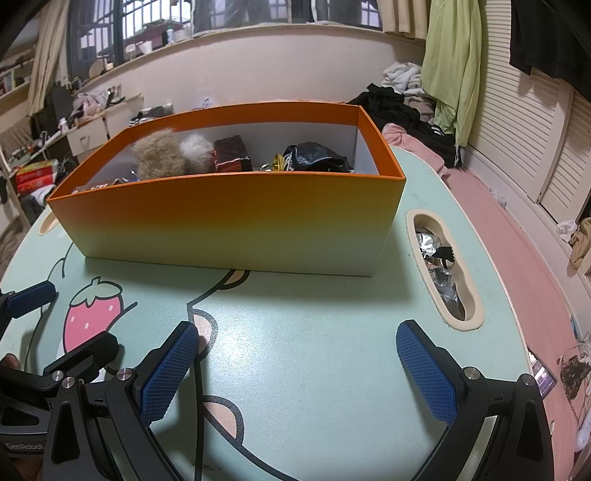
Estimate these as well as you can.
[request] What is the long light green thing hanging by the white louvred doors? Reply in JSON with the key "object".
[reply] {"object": "cloth"}
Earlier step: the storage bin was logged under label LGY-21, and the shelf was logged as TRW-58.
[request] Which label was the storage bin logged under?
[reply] Label LGY-21
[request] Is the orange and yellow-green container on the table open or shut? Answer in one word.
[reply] Open
[request] So how far is the point at column 139, row 96 from the black packet at pixel column 316, row 156? A rough figure will do. Reply in plain English.
[reply] About 169 cm apart.
[request] need distance the dark red packet at pixel column 232, row 153 to the tan furry ball at pixel column 159, row 155
A rough figure will do. Reply in plain English.
[reply] They're about 6 cm apart.
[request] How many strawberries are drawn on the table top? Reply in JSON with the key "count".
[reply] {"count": 1}
